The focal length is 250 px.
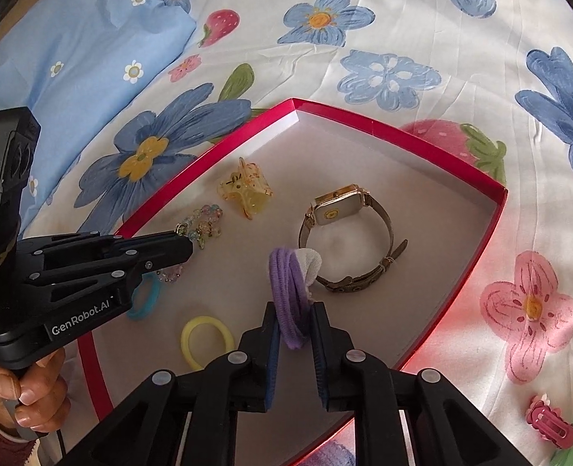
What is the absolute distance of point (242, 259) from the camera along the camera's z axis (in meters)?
0.17

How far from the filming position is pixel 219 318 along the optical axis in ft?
0.47

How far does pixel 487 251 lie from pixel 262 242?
0.15 metres

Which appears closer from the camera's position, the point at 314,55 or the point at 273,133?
the point at 273,133

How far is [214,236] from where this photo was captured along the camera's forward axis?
0.18 m

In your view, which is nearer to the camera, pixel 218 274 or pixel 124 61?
pixel 218 274

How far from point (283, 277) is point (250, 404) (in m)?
0.06

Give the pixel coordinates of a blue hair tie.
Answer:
(145, 300)

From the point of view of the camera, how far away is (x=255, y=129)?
22.4cm

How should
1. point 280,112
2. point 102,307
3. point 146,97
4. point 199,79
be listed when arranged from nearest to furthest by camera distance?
point 102,307, point 280,112, point 199,79, point 146,97

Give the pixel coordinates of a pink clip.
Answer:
[550,429]

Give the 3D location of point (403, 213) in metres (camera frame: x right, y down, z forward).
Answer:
(0.075, -0.013, 0.148)

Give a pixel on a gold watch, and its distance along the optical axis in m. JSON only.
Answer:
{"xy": [337, 210], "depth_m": 0.153}

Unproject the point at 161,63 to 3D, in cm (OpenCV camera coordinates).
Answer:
(-27.4, -37.5, 40.1)

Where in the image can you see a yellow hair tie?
(205, 340)

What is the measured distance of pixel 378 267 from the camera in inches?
5.01

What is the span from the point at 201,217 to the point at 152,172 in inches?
4.43

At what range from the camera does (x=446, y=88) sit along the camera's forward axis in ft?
0.61

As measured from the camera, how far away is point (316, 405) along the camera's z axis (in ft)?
0.33

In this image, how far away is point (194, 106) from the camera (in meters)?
0.30

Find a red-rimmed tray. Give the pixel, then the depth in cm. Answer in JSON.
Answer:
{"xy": [367, 127], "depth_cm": 18.3}

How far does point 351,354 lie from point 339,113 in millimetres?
193

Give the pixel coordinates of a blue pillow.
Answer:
(64, 48)
